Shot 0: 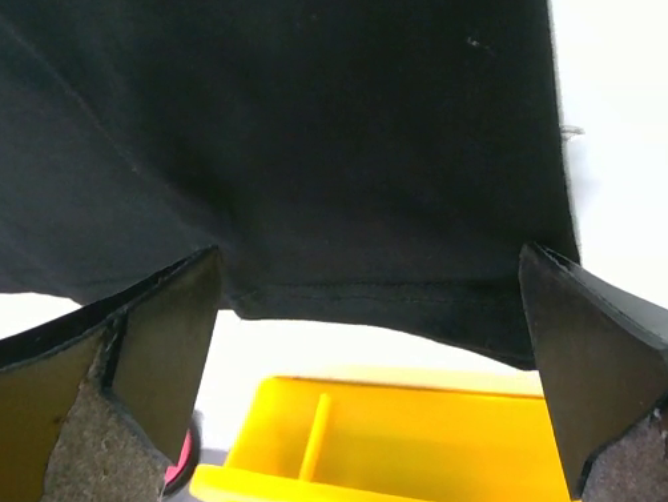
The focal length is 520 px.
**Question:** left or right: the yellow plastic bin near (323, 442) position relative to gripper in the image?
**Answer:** left

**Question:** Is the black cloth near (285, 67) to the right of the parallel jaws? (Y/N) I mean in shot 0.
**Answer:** N

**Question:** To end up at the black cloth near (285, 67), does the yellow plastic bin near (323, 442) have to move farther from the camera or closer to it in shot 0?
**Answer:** closer

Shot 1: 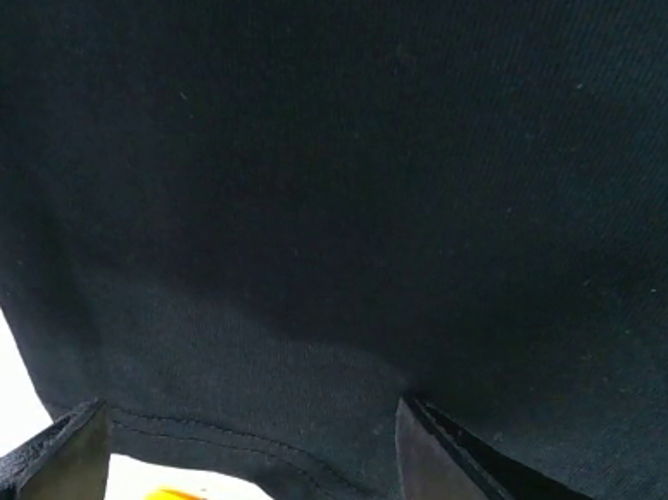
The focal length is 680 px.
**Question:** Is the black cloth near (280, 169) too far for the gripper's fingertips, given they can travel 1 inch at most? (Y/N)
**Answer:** Y

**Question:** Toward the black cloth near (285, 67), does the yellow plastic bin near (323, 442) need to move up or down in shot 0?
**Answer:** up

